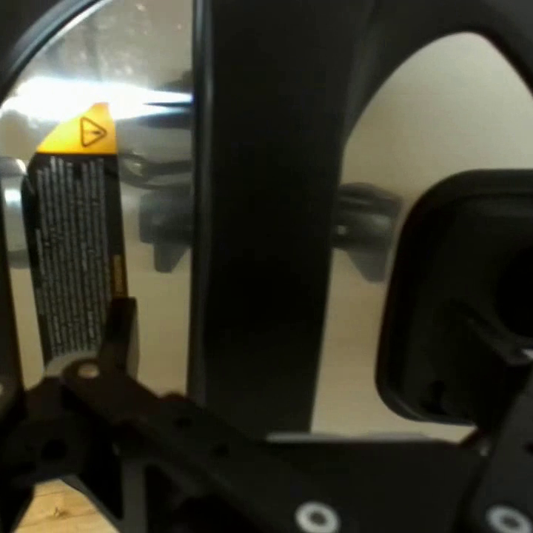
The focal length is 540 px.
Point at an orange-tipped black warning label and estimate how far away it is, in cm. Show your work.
Position in the image: (69, 183)
Endpoints: (26, 236), (122, 229)
Span in the image = sqrt((122 - 26)^2 + (236 - 229)^2) = 96 px
Real span ≈ 3.4 cm
Depth = focal length * real span / span in the image = 540 * 3.4 / 96 = 19.1 cm
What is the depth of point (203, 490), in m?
0.08
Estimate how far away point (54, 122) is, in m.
0.17
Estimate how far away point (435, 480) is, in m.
0.09
